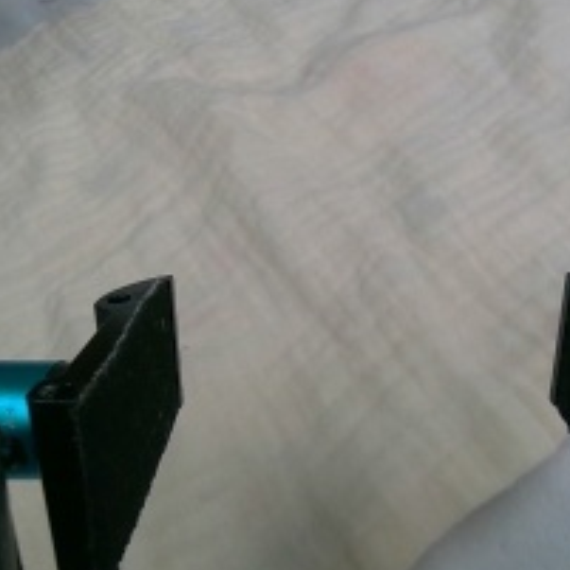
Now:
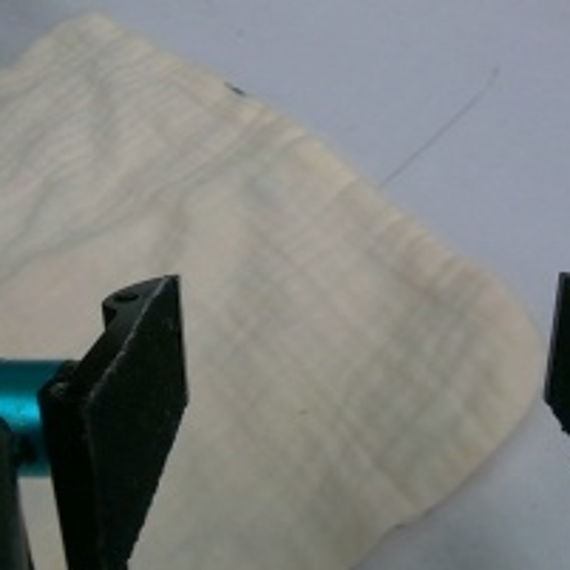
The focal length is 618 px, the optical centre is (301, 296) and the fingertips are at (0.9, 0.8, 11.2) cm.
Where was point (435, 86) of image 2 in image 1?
out of view
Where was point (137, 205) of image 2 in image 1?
[467, 4]
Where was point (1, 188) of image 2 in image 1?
out of view
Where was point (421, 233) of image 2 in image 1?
out of view
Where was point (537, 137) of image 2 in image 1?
out of view
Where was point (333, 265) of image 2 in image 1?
out of view
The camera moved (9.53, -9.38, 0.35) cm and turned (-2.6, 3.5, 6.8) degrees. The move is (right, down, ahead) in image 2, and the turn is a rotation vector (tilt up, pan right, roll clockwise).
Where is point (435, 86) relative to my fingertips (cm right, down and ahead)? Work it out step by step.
Same point in image 1: out of view, so can't triangulate
Depth by eye: about 23.0 cm
Right of the camera = (x - centre x) * depth / focal length = (435 - 301) * 23.0 / 618 = 5.0 cm
Down from the camera = (y - centre y) * depth / focal length = (86 - 296) * 23.0 / 618 = -7.8 cm
Offset = (right, down, depth) - fingertips = (5.0, -7.8, 23.0) - (0.9, 0.8, 11.2) = (4.1, -8.6, 11.8) cm
Between the fingers? no
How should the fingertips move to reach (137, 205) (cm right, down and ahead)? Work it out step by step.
Same point in image 1: (467, 4)
Lens distortion: small
Without the rotation = (467, 4) rotated by (2.6, -3.5, -6.8) degrees = (393, -43)
Shift in x = 393 - 137 = 256 px
Pixels from centre = 393 - 301 = 92 px
Depth = (focal length * move right - pixels from centre * move ahead) / shift = (618 * 9.53 - 92 * 0.35) / 256 = (5889.54 - 32.2) / 256 = 5857.34 / 256 = 22.9 cm
Right of the camera = (x - centre x) * depth / focal length = (137 - 301) * 22.9 / 618 = -6.1 cm
Down from the camera = (y - centre y) * depth / focal length = (205 - 296) * 22.9 / 618 = -3.4 cm
Offset = (right, down, depth) - fingertips = (-6.1, -3.4, 22.9) - (0.9, 0.8, 11.2) = (-7.0, -4.2, 11.7) cm
Between the fingers? no
